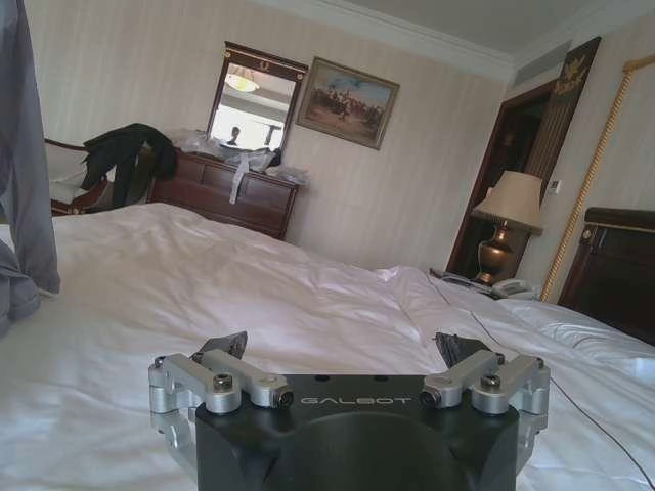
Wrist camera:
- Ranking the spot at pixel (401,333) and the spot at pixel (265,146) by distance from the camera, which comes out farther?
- the spot at pixel (265,146)
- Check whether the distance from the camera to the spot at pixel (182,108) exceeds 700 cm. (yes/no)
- no
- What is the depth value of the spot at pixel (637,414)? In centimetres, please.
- around 66 cm
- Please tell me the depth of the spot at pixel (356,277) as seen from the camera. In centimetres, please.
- around 161 cm
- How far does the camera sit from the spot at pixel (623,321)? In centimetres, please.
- around 169 cm
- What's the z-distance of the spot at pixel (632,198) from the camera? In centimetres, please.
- around 187 cm
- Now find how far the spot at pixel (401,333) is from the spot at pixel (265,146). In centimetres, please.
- around 281 cm
